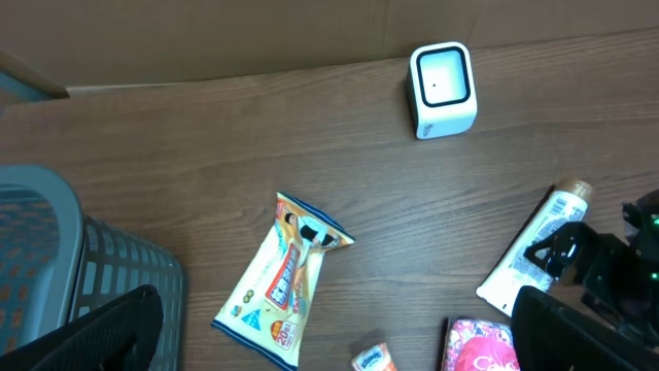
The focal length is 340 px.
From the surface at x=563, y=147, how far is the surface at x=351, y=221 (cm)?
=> 35.9 cm.
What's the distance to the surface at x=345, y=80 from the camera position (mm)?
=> 601 mm.
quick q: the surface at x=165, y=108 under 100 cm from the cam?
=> Yes.
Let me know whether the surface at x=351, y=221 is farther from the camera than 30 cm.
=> Yes.
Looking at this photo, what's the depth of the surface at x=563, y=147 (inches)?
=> 20.8 in.
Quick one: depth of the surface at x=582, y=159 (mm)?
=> 522 mm.
